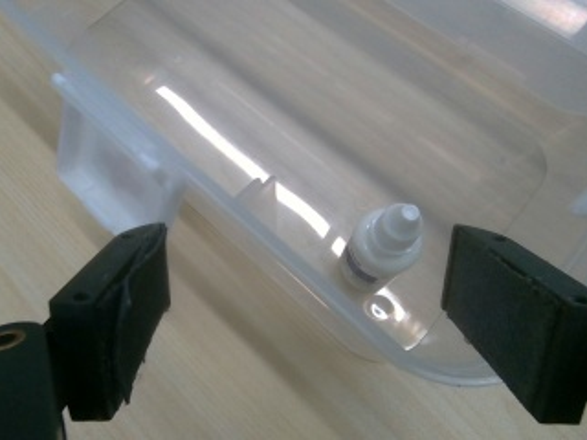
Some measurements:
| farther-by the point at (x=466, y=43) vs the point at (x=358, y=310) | 61 mm |
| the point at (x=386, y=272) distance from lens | 177 mm |
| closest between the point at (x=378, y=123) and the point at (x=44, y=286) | the point at (x=44, y=286) |
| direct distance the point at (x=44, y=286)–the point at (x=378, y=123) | 224 mm |
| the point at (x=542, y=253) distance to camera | 233 mm |
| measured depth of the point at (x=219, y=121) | 257 mm |
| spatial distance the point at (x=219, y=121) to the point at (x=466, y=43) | 179 mm |
